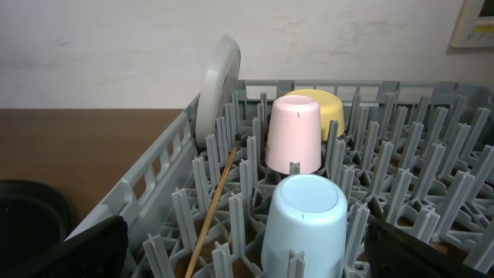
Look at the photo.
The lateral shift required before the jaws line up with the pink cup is 2.3 inches right.
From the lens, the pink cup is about 11.6 inches away.
